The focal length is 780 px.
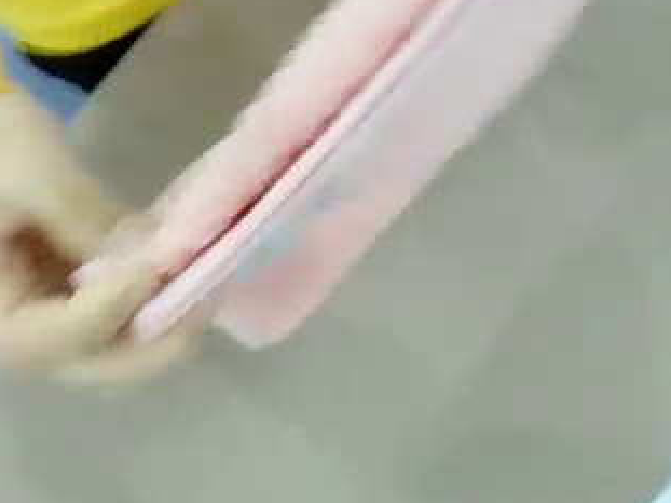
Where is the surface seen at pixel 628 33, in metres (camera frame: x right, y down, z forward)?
(0.271, -0.200, 0.668)

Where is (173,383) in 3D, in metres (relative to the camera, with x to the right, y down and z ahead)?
(-0.136, 0.111, 0.644)

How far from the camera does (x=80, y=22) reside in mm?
666

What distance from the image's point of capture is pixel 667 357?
628mm

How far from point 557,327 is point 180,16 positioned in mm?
430

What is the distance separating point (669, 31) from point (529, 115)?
16.9 cm

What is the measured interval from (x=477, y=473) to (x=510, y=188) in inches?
9.32

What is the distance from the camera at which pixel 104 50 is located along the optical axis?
772 mm

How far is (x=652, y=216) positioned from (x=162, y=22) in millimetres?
468

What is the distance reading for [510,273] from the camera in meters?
0.64

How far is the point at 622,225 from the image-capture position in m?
0.65

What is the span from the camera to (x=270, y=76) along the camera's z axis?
2.221ft

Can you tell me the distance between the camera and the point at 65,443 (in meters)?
0.64

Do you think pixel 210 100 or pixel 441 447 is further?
pixel 210 100

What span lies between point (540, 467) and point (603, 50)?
14.34 inches

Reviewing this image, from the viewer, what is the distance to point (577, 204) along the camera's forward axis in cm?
64.9

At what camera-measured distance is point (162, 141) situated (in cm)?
67.5

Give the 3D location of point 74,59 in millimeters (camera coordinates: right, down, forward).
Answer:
(-267, -207, 776)

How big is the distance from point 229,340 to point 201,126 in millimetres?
188
